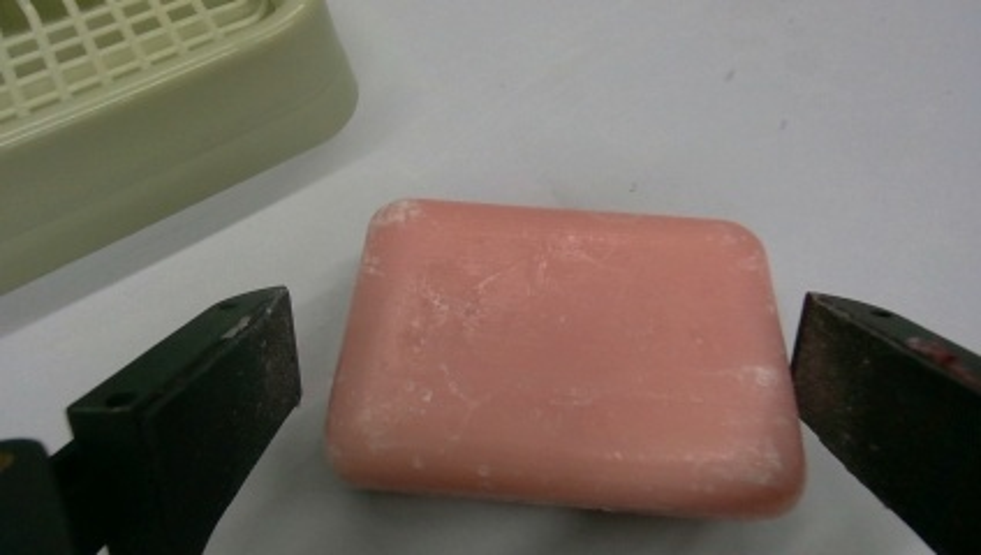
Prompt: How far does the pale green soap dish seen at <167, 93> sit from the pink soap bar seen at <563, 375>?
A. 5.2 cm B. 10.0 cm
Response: B

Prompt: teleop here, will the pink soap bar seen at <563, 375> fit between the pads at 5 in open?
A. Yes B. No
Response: A

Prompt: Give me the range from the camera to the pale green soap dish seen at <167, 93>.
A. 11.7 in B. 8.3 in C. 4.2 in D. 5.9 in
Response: C

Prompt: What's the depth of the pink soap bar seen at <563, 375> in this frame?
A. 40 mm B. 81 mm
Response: B

